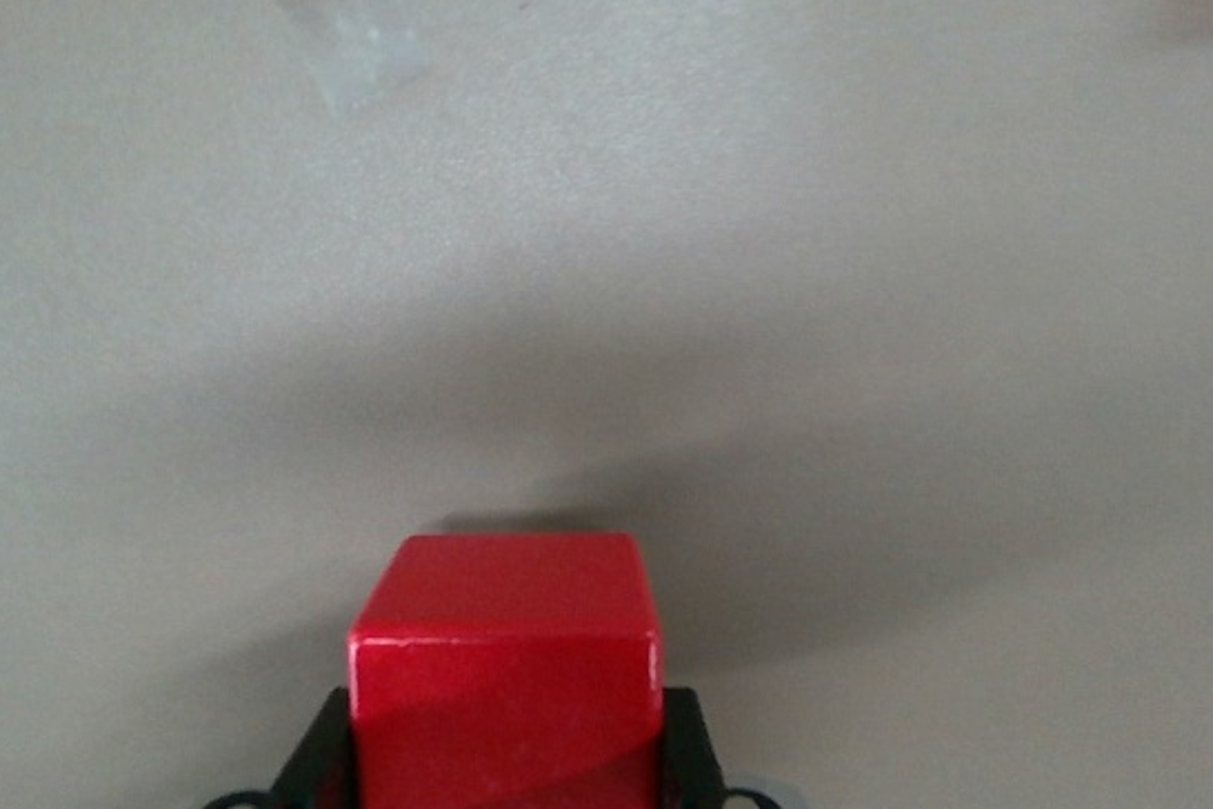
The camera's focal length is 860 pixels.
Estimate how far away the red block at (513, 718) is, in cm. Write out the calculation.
True span ≈ 4.8 cm
Endpoints: (355, 721), (661, 716)
Span in the image = sqrt((661 - 355)^2 + (721 - 716)^2) = 306 px
Depth = focal length * true span / span in the image = 860 * 4.8 / 306 = 13.5 cm
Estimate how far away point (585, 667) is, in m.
0.13
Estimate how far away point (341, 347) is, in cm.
19.4
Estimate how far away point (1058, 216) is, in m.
0.20
